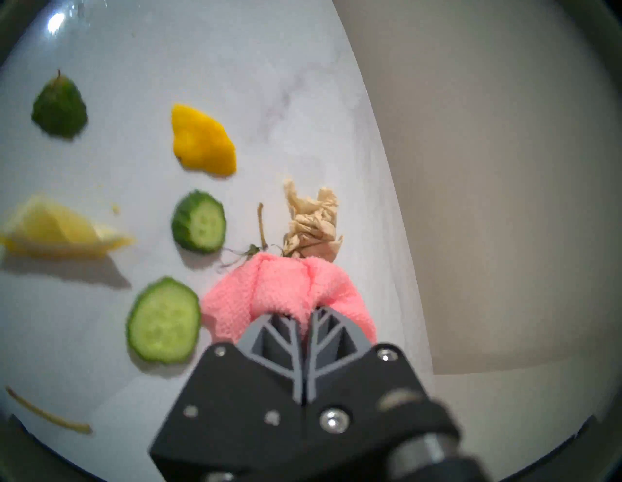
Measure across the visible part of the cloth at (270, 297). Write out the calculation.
Actual size ≈ 8.2 cm
Edges: (204, 297), (361, 298)
Size in pixels = √((361 - 204)² + (298 - 297)²) = 157 px
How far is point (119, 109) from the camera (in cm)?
8.0
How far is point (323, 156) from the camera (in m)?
0.255
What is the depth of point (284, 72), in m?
0.212
